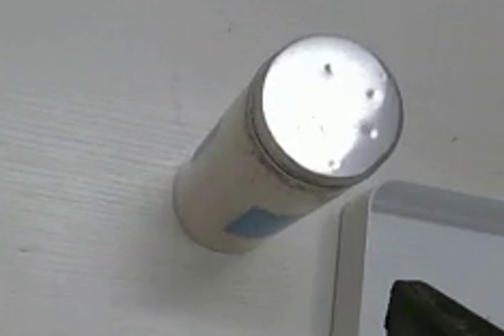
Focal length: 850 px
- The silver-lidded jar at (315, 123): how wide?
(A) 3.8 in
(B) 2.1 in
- (B) 2.1 in
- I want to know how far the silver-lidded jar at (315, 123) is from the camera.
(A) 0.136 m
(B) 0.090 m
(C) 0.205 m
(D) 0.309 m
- (D) 0.309 m
